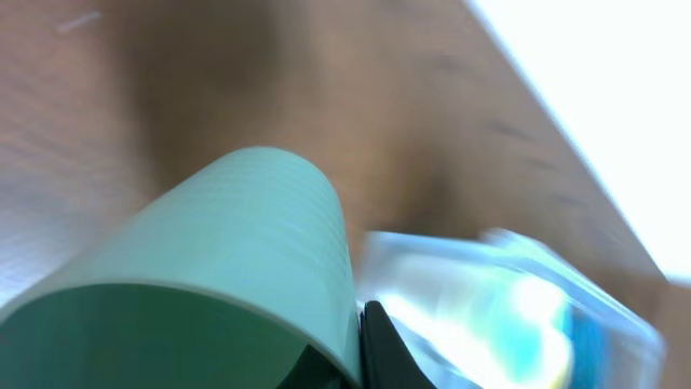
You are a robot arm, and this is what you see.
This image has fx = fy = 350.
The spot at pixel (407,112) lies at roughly 12.9 in from the camera.
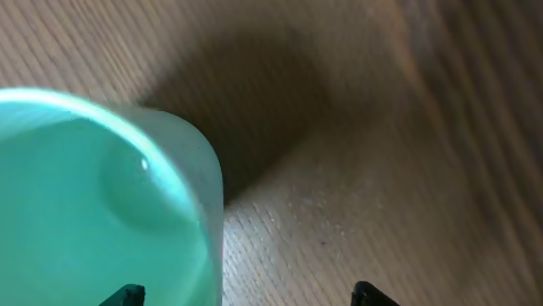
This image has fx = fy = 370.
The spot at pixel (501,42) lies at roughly 5.8 in from the camera.
